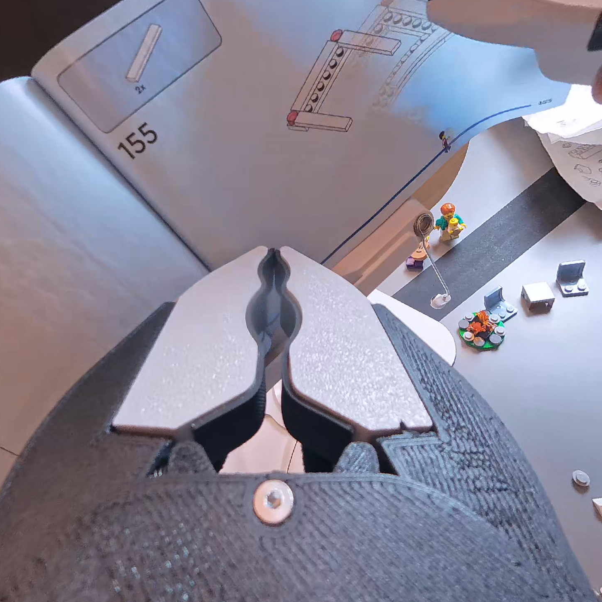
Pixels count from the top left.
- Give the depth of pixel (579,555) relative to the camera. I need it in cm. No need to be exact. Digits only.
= 21
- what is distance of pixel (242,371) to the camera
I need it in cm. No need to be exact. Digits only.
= 8
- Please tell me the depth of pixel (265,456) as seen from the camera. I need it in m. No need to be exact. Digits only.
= 0.29
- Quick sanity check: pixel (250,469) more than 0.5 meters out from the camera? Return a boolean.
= False
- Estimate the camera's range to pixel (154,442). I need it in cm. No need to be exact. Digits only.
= 6
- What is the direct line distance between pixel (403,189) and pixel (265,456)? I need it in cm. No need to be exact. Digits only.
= 24
